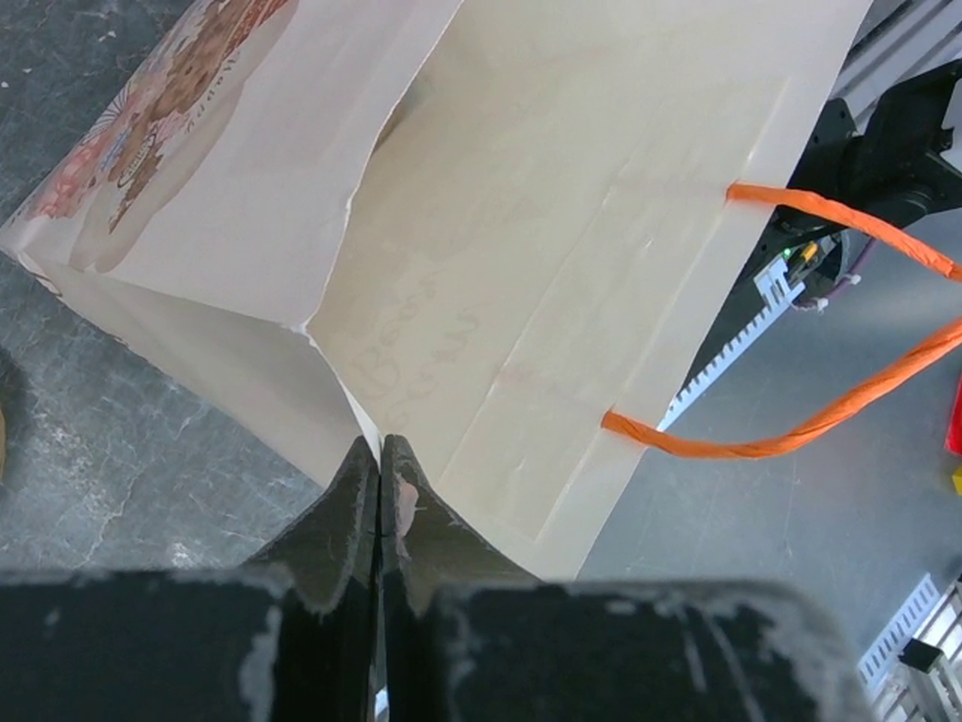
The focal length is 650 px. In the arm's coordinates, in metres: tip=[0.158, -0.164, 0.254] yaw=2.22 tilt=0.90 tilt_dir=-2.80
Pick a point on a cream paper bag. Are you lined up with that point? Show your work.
Cream paper bag: at (456, 300)
Spot straight below the gripper: (234, 380)
Error right in the picture ≈ 0.062 m
Error up in the picture ≈ 0.039 m
Picture right, in the arm's axes = (cos(yaw), sin(yaw)) = (cos(2.22), sin(2.22)) = (-0.605, 0.797)
Picture up, in the arm's axes = (-sin(yaw), cos(yaw)) = (-0.797, -0.605)
Move = error right · picture right + error up · picture up = 0.062 · (-0.605, 0.797) + 0.039 · (-0.797, -0.605) = (-0.069, 0.026) m
Target = tip + move = (0.158, -0.164) + (-0.069, 0.026) = (0.089, -0.138) m
Length of the move = √((-0.069)² + 0.026²) = 0.074 m
Lined up (within 0.02 m)? 0.074 ≥ 0.02, so no
